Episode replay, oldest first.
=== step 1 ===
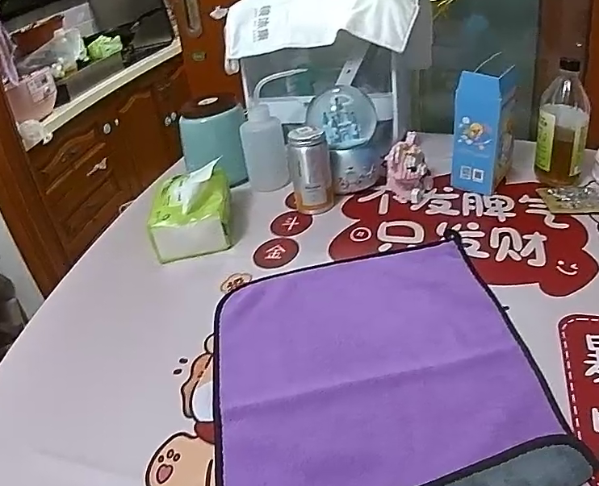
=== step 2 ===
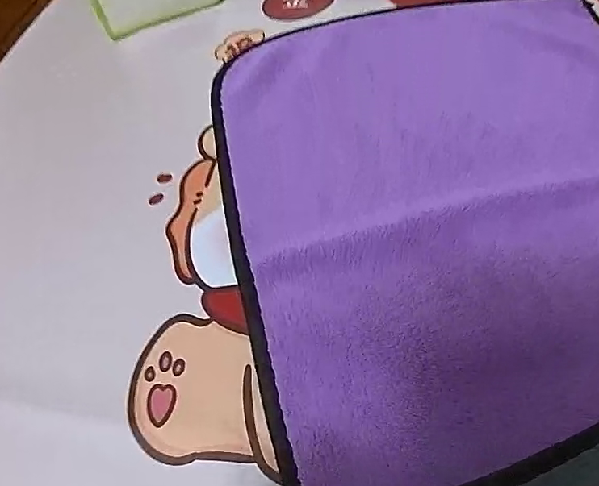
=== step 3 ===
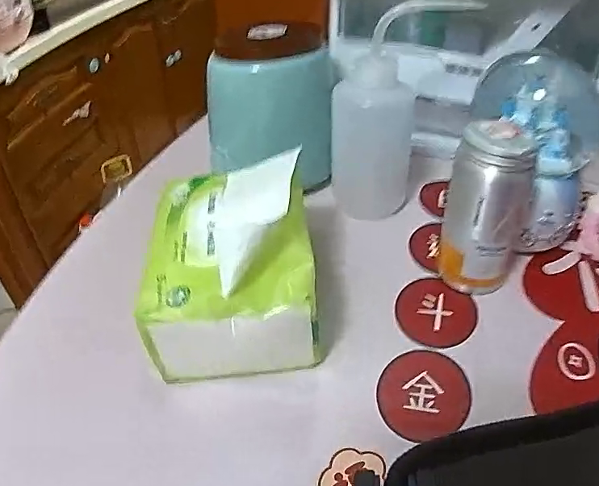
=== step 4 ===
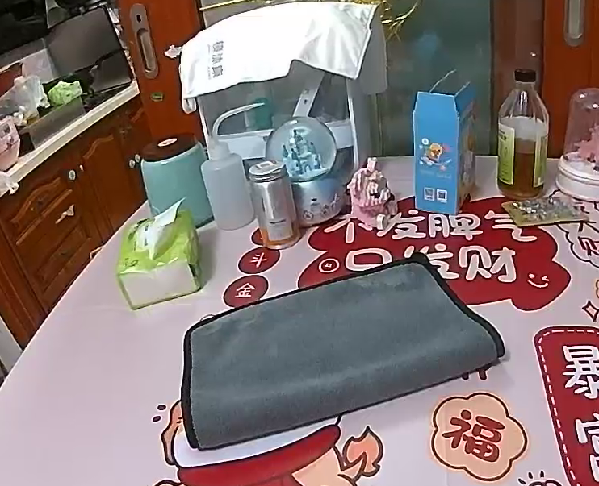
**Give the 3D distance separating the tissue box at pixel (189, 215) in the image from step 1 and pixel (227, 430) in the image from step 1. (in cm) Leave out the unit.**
30.4

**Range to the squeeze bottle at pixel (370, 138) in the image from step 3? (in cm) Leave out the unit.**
35.9

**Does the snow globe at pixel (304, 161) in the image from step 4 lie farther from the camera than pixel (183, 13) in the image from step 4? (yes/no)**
No.

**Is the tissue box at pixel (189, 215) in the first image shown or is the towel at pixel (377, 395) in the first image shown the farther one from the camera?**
tissue box

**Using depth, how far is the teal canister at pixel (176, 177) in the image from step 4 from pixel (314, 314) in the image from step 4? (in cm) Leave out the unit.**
33.6

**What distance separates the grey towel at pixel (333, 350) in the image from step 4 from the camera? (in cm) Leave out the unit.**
47.3

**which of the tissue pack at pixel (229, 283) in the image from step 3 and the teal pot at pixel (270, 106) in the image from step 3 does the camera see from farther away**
teal pot

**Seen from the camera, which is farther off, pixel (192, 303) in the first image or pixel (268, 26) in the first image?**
pixel (268, 26) in the first image

